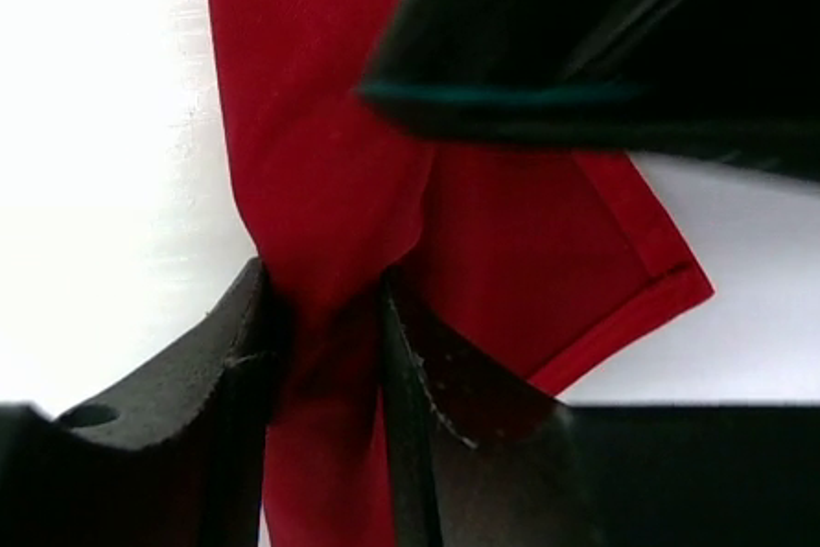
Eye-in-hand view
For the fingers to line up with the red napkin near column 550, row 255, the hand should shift 4.9 centimeters to the right.
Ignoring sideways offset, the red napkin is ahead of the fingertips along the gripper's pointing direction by 0.6 centimeters.
